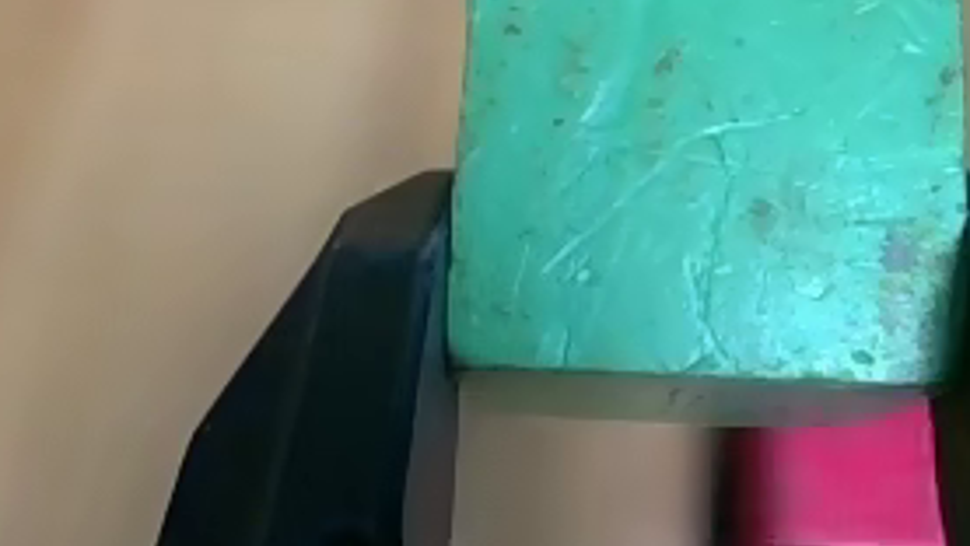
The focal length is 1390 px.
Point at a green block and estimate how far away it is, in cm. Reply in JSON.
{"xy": [702, 127], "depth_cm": 10.7}
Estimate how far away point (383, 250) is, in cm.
10.2
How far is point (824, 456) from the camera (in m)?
0.21
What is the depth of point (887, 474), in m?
0.21
